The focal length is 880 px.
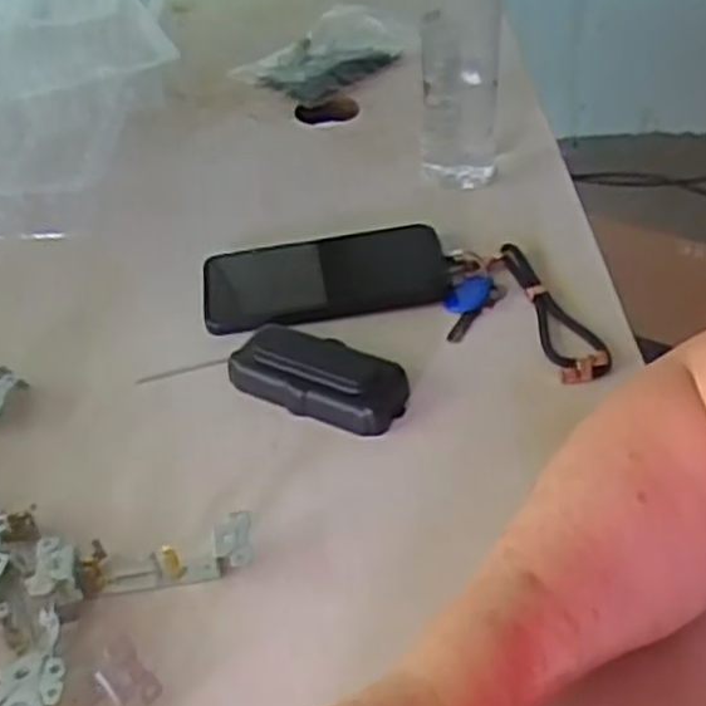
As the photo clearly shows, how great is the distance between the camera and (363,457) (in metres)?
0.496

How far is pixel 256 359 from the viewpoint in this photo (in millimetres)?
536

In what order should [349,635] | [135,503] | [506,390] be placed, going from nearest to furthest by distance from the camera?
[349,635]
[135,503]
[506,390]

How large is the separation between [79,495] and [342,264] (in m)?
0.285

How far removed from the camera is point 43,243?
56.9 cm

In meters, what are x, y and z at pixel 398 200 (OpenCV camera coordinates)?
(0.038, -0.126, 0.726)

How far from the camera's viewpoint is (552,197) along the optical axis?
2.253ft

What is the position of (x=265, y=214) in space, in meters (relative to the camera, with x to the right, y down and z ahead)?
(-0.066, -0.104, 0.663)

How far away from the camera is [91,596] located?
1.431 ft

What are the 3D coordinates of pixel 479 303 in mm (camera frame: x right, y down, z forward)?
(85, -33, 589)

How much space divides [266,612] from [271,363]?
0.159m

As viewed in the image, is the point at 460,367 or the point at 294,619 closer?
the point at 294,619

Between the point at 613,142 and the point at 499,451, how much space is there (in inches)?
79.12

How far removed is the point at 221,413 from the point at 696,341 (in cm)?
27.2

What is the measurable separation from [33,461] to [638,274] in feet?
2.801

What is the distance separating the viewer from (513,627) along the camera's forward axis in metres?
0.320

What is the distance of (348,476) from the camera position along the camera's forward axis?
48.4cm

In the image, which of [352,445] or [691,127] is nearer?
[352,445]

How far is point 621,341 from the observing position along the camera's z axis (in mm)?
545

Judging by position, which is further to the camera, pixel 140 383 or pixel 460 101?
pixel 460 101

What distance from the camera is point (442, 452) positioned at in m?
0.499

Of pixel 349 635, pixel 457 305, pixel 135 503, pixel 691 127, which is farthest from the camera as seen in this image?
pixel 691 127

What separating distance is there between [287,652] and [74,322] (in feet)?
1.017
